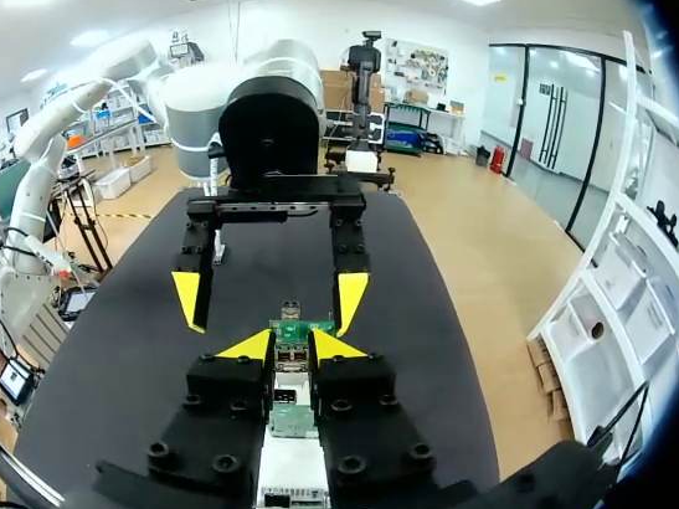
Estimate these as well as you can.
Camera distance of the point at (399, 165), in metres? approx. 3.165 m
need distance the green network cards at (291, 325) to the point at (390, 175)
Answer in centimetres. approx. 242.8 cm
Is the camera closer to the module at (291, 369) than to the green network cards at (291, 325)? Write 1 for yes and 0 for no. 1
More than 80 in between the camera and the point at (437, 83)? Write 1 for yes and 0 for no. 1
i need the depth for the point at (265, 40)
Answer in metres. approx. 2.879 m
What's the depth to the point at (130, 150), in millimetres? approx. 3398 mm
